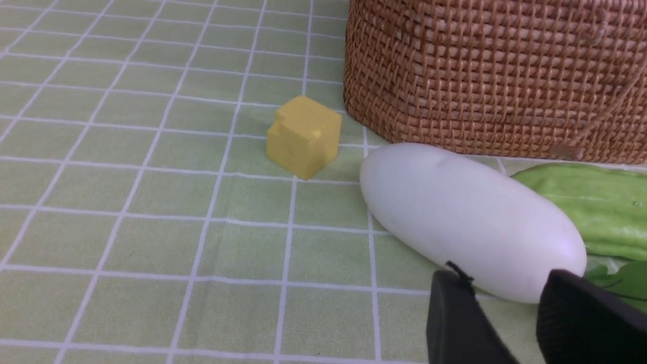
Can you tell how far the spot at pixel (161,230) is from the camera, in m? roughly 0.252 m
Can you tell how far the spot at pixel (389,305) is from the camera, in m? roughly 0.231 m
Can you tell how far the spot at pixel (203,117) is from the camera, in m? roughly 0.325 m
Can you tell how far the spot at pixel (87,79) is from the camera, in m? roughly 0.345 m
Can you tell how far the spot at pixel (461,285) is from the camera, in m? roughly 0.102 m
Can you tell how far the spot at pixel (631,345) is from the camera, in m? roughly 0.086 m
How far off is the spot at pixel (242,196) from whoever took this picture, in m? roughly 0.275 m
